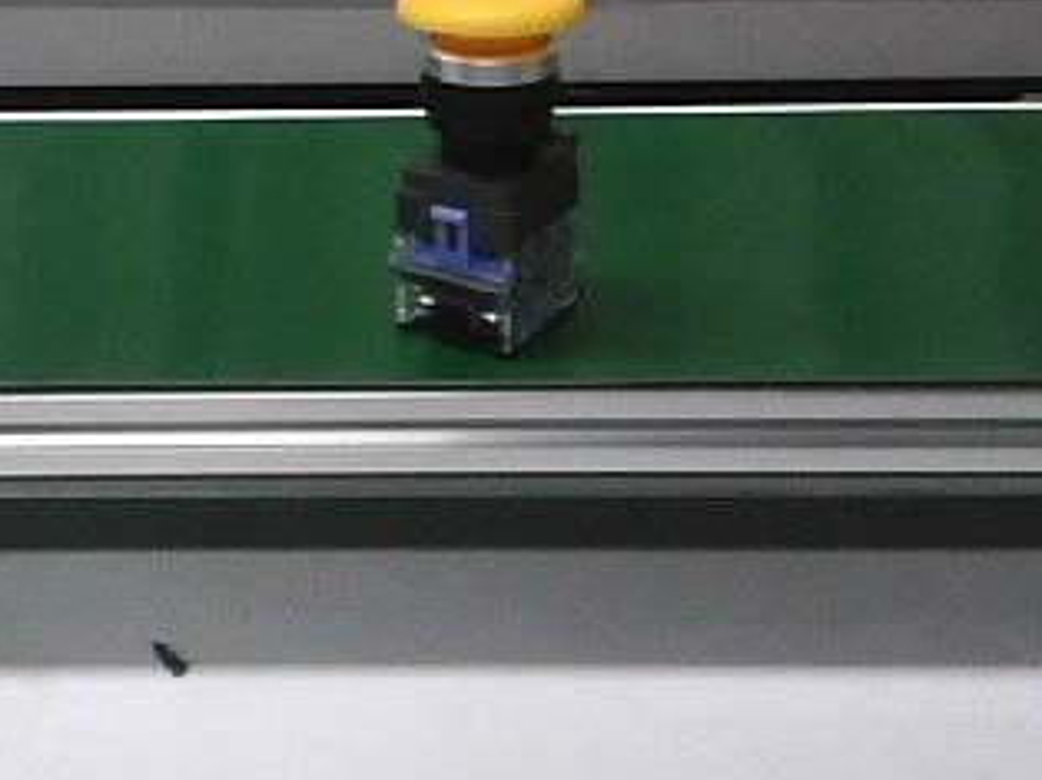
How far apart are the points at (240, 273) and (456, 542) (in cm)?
8.6
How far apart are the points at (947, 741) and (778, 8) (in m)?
0.396
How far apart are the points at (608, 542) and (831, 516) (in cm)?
5.8
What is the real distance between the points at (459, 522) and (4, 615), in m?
0.113
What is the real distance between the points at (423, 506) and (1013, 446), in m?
0.143
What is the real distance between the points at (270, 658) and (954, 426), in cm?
15.6
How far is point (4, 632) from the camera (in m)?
0.373
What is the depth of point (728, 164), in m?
0.435
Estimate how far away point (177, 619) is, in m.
0.377
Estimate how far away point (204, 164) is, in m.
0.448
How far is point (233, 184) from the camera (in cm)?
43.4
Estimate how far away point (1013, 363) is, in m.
0.338
